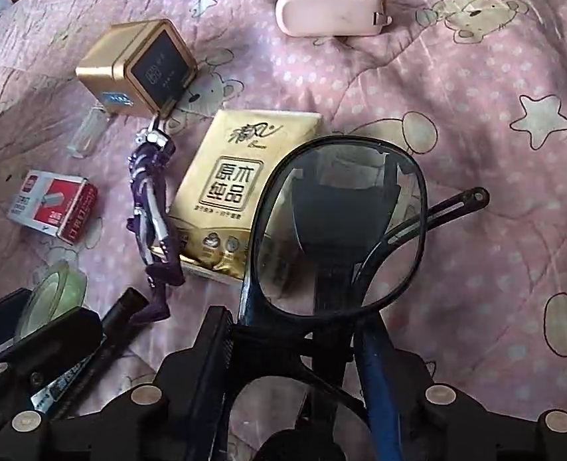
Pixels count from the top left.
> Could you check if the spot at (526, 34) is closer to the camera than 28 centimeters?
yes
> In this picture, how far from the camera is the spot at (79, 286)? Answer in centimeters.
around 14.8 centimeters
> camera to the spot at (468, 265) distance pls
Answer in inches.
around 5.2 inches
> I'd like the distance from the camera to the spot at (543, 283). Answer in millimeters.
around 115 millimeters
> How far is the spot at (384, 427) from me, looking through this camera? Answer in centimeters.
around 7.8 centimeters
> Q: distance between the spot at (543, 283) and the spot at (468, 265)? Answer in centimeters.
around 2.8 centimeters
